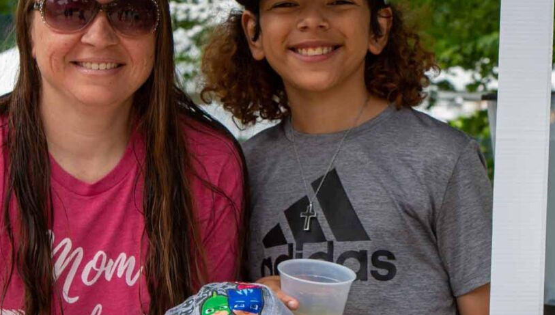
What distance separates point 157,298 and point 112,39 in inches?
17.7

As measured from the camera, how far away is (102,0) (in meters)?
2.21

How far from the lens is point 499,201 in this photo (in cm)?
218

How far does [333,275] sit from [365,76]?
414mm

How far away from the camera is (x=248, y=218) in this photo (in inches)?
92.6

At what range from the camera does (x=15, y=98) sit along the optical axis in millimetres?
2280

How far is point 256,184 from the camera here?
238cm

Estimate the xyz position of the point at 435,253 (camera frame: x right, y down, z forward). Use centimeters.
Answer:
(28, 17, 234)

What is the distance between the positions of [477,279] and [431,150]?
255 mm

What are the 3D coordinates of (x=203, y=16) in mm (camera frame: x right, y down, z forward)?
(-326, -622, 5770)

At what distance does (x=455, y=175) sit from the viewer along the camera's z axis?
234 centimetres

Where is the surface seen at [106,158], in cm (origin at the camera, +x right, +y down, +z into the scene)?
(-30, 0, 228)

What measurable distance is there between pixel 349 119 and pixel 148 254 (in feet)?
1.58

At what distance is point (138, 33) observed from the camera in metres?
2.25

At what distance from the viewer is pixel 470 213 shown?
2291 mm

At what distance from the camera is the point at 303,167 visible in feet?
7.77

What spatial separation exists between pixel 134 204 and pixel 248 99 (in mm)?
393

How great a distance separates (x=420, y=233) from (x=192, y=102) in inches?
18.7
